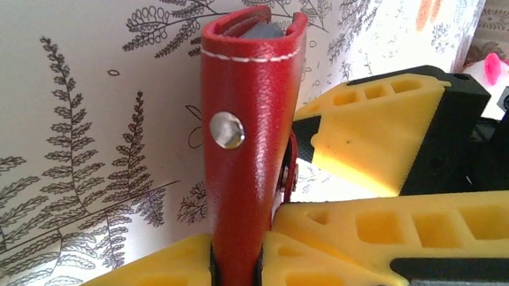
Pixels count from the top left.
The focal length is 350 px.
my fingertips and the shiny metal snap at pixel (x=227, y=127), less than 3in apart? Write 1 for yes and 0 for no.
1

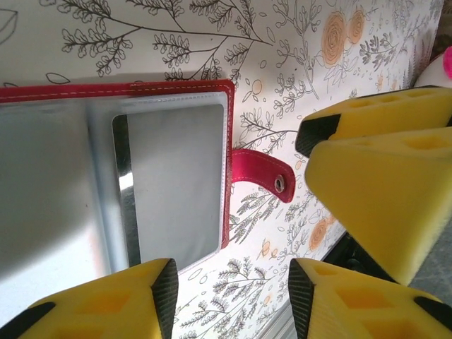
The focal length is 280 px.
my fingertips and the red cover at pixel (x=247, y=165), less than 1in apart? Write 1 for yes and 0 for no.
0

